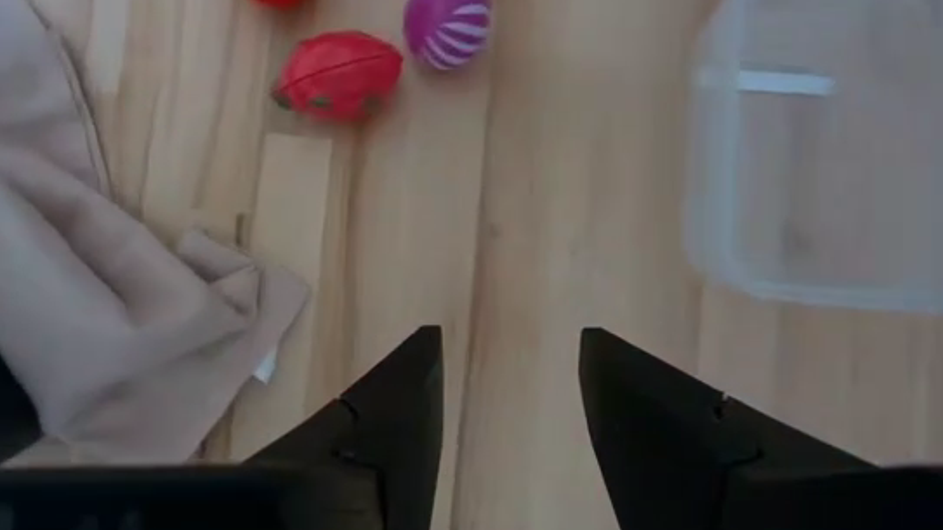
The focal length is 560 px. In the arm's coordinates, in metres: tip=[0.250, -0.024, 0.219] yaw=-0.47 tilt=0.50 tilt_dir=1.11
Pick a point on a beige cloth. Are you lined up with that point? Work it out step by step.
Beige cloth: pixel (59, 292)
Spot straight below the gripper: (482, 353)
Gap right in the image ≈ -0.213 m
Gap up in the image ≈ 0.030 m
Image right, in the arm's axes = (cos(yaw), sin(yaw)) = (cos(-0.47), sin(-0.47)) = (0.892, -0.453)
Image up, in the arm's axes = (-sin(yaw), cos(yaw)) = (0.453, 0.892)
Move = gap right × image right + gap up × image up = -0.213 × (0.892, -0.453) + 0.030 × (0.453, 0.892) = (-0.176, 0.123) m
Goal = tip + move = (0.250, -0.024) + (-0.176, 0.123) = (0.074, 0.099) m
Length of the move = √((-0.176)² + 0.123²) = 0.215 m
Lined up (within 0.02 m)? 0.215 ≥ 0.02, so no
